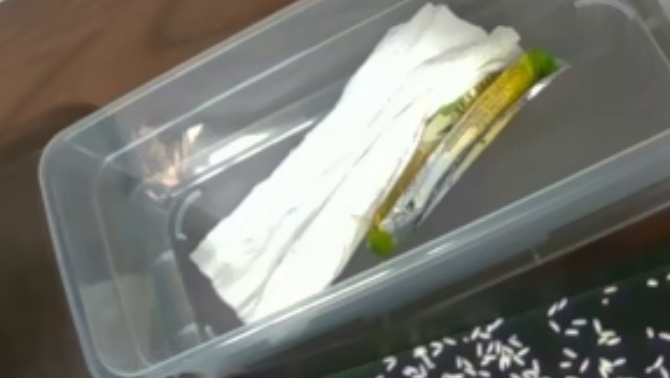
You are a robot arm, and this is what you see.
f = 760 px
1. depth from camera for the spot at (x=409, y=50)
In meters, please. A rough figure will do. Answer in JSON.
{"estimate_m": 0.38}
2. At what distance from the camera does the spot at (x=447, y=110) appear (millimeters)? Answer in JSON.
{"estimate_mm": 387}
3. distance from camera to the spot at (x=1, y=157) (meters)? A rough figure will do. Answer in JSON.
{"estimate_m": 0.50}
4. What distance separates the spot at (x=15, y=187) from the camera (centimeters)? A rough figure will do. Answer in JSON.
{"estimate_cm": 49}
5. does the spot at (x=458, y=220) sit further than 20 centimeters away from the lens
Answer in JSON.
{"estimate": true}
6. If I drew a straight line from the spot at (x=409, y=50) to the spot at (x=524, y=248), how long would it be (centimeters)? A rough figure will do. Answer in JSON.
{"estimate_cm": 11}
